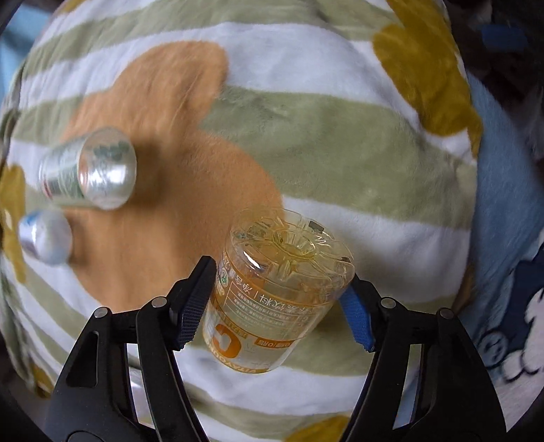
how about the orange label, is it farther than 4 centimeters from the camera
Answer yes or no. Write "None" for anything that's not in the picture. Yes.
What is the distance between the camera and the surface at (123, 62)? 15.3 centimeters.
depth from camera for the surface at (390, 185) 13.9 centimeters.
